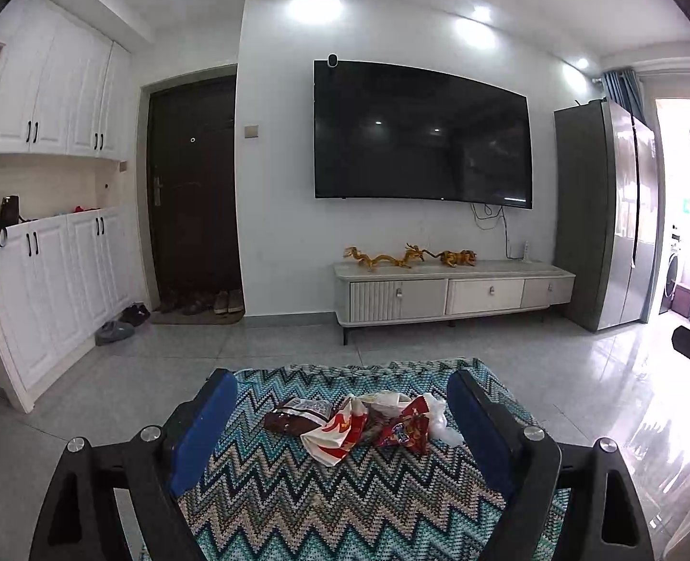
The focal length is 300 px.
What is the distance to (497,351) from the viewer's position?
1.53 meters

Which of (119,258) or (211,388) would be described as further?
(119,258)

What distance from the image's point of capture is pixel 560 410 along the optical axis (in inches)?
37.74

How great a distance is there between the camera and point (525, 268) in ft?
5.98

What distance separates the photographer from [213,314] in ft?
6.90

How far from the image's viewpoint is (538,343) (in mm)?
1567

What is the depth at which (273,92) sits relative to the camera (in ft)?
4.97

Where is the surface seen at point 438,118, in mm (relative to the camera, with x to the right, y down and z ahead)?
(584, -1022, 1597)

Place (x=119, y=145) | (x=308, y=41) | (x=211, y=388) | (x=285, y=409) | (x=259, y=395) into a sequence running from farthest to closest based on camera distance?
(x=119, y=145), (x=308, y=41), (x=259, y=395), (x=285, y=409), (x=211, y=388)

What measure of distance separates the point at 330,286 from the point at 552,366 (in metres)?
1.43

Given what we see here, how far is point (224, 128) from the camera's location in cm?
205.6

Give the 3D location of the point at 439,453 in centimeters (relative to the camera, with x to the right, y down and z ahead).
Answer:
(14.1, 25.3, 36.5)

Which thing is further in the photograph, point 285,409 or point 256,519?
point 285,409

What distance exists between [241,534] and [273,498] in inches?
2.75

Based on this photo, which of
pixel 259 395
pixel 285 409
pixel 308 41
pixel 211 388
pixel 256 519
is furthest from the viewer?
pixel 308 41

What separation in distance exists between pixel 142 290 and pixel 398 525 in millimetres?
2594

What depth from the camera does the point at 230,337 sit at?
5.796 ft

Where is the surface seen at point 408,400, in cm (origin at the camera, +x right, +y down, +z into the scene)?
(10.5, 19.8, 45.2)

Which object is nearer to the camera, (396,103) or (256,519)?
(256,519)

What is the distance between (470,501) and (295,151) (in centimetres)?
177.1

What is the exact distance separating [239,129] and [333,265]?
3.445 feet

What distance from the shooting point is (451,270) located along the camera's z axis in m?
1.69

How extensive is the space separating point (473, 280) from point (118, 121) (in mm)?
2938
